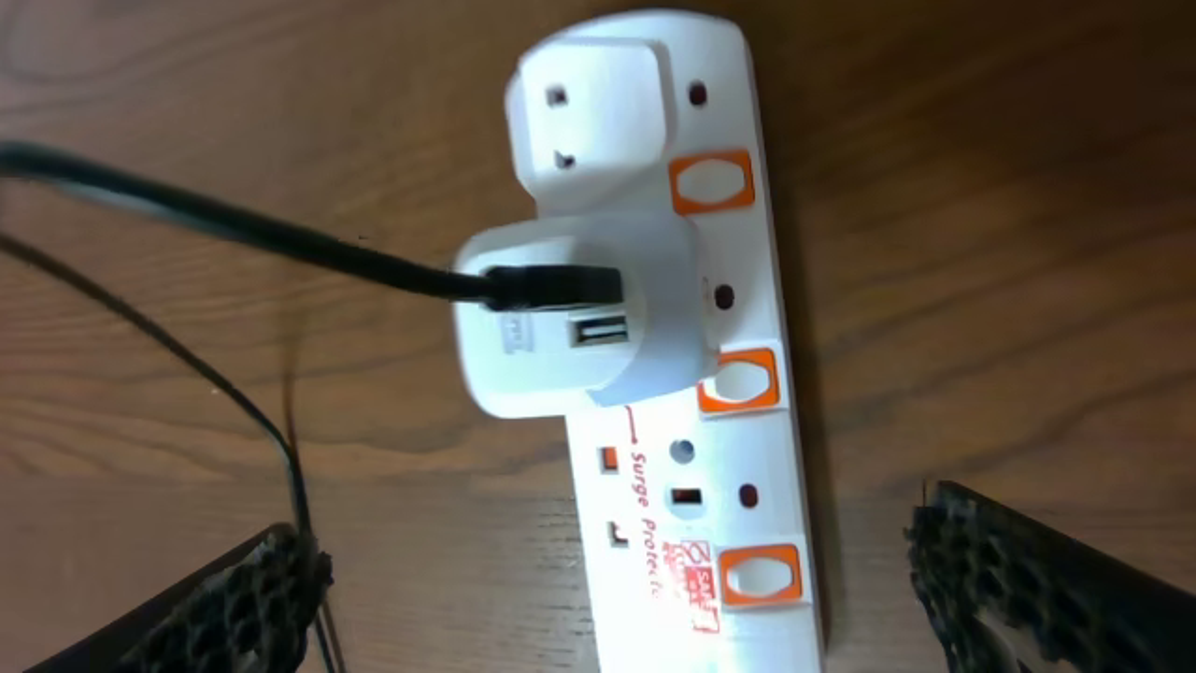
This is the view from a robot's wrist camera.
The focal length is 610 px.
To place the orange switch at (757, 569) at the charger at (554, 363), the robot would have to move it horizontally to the left in the image.
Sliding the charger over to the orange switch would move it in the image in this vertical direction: down.
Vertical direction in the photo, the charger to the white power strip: up.
